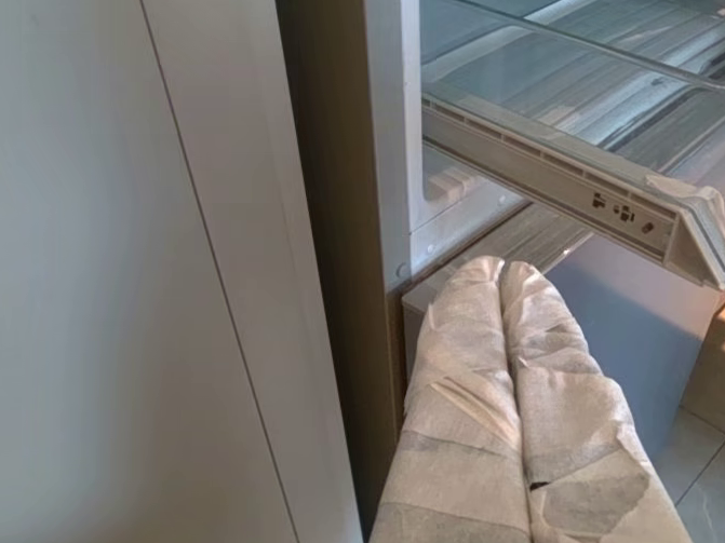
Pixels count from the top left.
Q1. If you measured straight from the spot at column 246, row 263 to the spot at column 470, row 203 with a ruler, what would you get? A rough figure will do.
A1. About 0.19m apart.

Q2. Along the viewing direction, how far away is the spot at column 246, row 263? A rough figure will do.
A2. The camera is 0.41m from the spot at column 246, row 263.

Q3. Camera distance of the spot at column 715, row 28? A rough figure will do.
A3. It's about 0.70m away.

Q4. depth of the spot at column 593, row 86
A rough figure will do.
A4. Looks like 0.59m.

